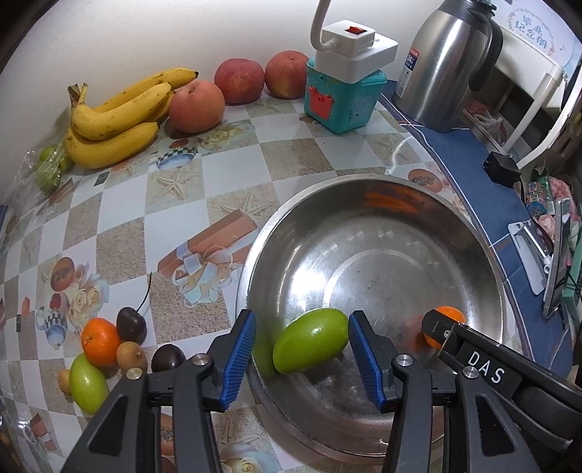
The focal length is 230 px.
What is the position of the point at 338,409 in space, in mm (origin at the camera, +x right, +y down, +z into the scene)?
(34, 127, 135)

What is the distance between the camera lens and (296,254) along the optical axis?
18.8cm

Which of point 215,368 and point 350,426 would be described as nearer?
point 215,368

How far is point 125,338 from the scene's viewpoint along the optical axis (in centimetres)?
13.8

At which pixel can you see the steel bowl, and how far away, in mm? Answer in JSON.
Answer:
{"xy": [372, 183], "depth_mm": 199}

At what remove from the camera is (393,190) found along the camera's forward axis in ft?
0.662

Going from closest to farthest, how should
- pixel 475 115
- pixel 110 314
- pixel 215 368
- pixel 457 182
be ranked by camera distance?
pixel 215 368 < pixel 110 314 < pixel 457 182 < pixel 475 115

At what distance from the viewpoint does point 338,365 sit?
15.4 centimetres

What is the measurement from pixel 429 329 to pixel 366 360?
0.330ft

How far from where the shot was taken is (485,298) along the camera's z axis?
161 mm

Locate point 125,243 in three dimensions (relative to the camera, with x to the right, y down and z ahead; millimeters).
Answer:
(-163, 3, 188)

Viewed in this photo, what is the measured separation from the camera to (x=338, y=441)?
10.6 cm

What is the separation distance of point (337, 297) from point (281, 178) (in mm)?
127

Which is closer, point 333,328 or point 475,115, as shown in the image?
point 333,328

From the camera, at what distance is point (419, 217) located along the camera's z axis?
20.6cm

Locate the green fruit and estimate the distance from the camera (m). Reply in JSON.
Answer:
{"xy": [310, 340], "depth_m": 0.130}

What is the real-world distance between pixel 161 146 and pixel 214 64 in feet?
0.565

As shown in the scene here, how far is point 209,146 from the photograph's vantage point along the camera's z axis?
251 millimetres

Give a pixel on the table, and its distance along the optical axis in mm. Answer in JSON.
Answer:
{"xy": [227, 164], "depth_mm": 237}

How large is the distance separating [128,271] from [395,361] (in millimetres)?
217
